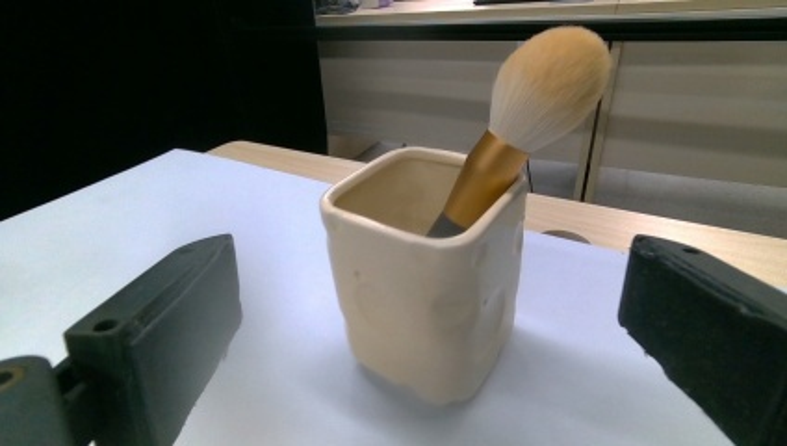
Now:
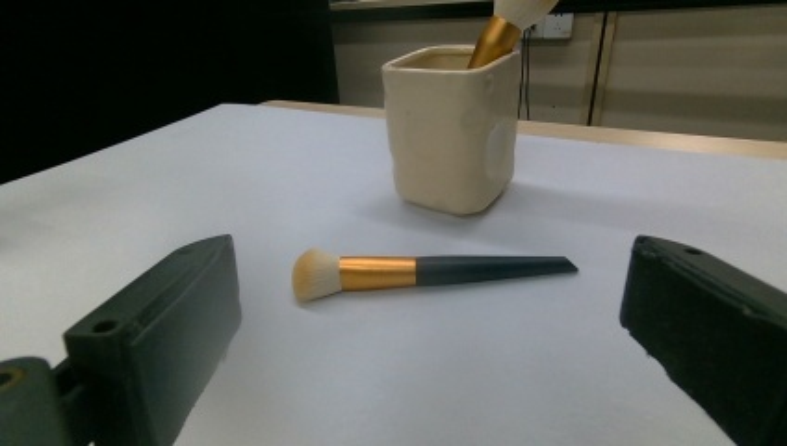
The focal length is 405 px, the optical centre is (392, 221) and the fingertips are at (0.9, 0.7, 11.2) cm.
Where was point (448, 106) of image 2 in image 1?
[415, 285]
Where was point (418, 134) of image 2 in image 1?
[374, 304]
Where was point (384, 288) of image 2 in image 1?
out of view
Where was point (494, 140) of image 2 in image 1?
[487, 315]
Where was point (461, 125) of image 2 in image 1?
[435, 311]
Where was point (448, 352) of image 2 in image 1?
out of view
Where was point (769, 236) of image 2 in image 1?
out of view
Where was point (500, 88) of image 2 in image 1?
[495, 247]
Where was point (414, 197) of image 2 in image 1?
[374, 367]
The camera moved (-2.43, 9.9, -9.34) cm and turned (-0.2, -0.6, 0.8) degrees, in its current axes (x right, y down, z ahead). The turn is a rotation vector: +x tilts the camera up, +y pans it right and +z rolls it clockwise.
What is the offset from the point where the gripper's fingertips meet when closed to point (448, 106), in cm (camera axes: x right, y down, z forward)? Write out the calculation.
In image 1: (415, 285)
Lens distortion: small
Corrected for the turn = (415, 285) rotated by (0.2, 0.6, -0.8) degrees = (420, 283)
Disparity in y = 283 - 106 = 177 px
Pixels from centre = 283 - 221 = 62 px
Depth = (focal length · move down - pixels from centre · move ahead) / disparity = (405 · 9.9 - 62 · (-9.34)) / 177 = (4009.5 - (-579.08)) / 177 = 4588.58 / 177 = 25.9 cm
Right of the camera = (x - centre x) · depth / focal length = (448 - 392) · 25.9 / 405 = 3.6 cm
Down from the camera = (y - centre y) · depth / focal length = (106 - 221) · 25.9 / 405 = -7.4 cm
Offset = (right, down, depth) - fingertips = (3.6, -7.4, 25.9) - (0.9, 0.7, 11.2) = (2.7, -8.1, 14.7) cm
If I closed now, would that point be between the fingertips? no
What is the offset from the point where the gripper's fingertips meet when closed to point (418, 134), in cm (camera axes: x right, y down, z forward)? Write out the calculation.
In image 1: (374, 304)
Lens distortion: small
Corrected for the turn = (374, 304) rotated by (0.2, 0.6, -0.8) degrees = (379, 303)
Disparity in y = 303 - 134 = 169 px
Pixels from centre = 303 - 221 = 82 px
Depth = (focal length · move down - pixels from centre · move ahead) / disparity = (405 · 9.9 - 82 · (-9.34)) / 169 = (4009.5 - (-765.88)) / 169 = 4775.38 / 169 = 28.3 cm
Right of the camera = (x - centre x) · depth / focal length = (418 - 392) · 28.3 / 405 = 1.8 cm
Down from the camera = (y - centre y) · depth / focal length = (134 - 221) · 28.3 / 405 = -6.1 cm
Offset = (right, down, depth) - fingertips = (1.8, -6.1, 28.3) - (0.9, 0.7, 11.2) = (0.9, -6.8, 17.1) cm
If I closed now, would that point be between the fingertips? no
